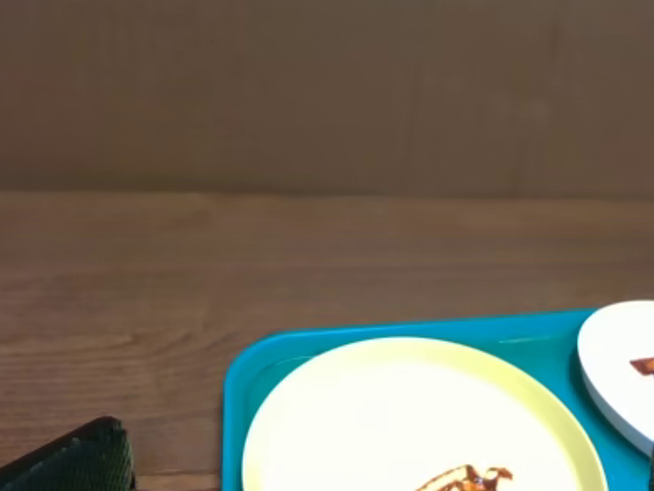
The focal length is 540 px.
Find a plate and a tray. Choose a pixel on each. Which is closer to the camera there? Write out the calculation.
Plate: pixel (401, 410), depth ≈ 32.6 cm
Tray: pixel (531, 340), depth ≈ 40.6 cm
Depths: 32.6 < 40.6
Answer: plate
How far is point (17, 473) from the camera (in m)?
0.070
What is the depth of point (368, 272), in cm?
47.8
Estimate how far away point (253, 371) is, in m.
0.340
